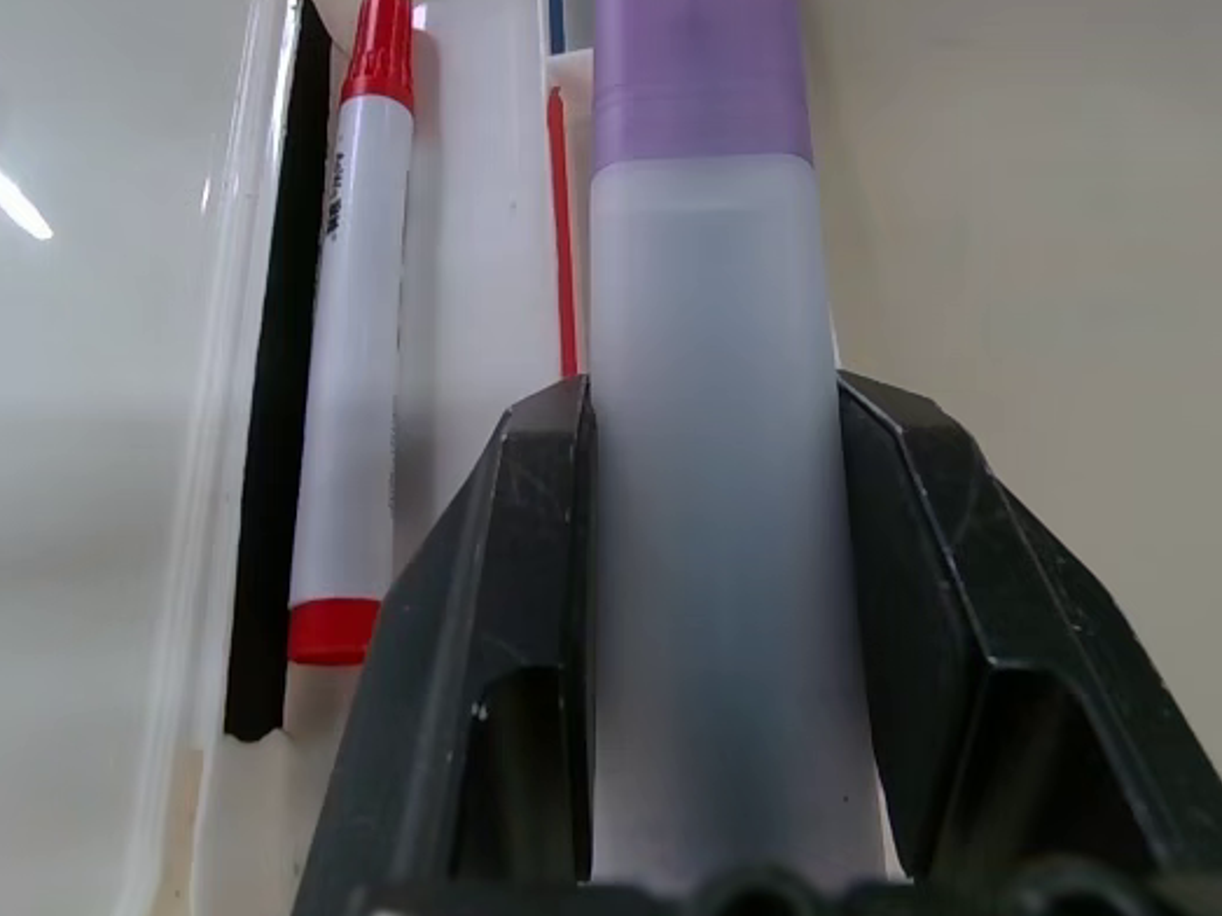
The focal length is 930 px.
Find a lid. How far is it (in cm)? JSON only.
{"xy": [697, 75], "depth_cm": 10.4}
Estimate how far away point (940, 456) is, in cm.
7.5
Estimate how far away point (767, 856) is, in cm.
7.7
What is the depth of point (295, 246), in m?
0.15
